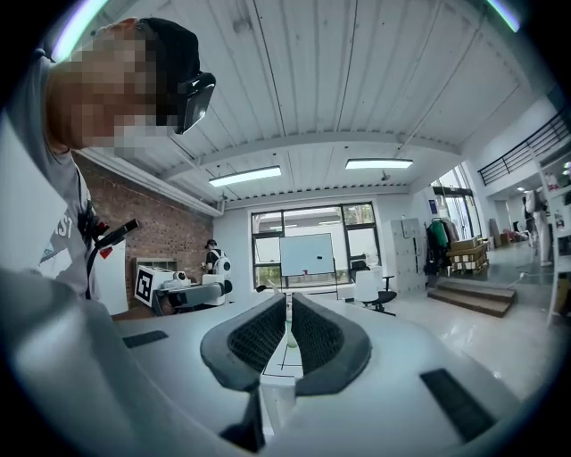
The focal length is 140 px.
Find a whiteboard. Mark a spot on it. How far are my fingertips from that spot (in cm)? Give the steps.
Where the fingertips would meet: at (276, 292), depth ≈ 10.7 cm
Whiteboard: at (300, 253), depth ≈ 297.7 cm
Ahead = object depth - fingertip depth = 297.7 - 10.7 = 287.0 cm
Right of the fingertips ≈ 34.5 cm
Down from the fingertips ≈ 49.1 cm
Total distance = √(ahead² + right² + down²) = √(287.0² + 34.5² + 49.1²) = 293.2 cm
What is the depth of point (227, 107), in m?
1.140
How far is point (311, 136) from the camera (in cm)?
159.3
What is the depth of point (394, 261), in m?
2.532
